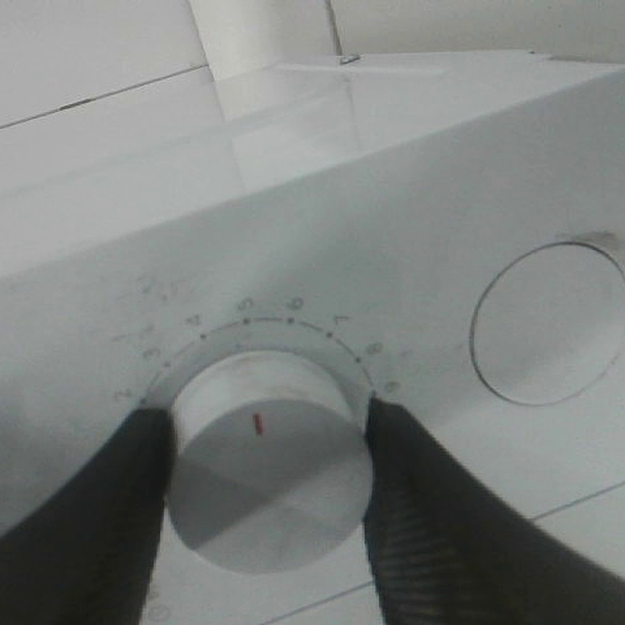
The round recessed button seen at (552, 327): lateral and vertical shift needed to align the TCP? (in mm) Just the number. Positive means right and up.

59, 17

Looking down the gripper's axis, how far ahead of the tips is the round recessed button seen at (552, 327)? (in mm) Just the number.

18

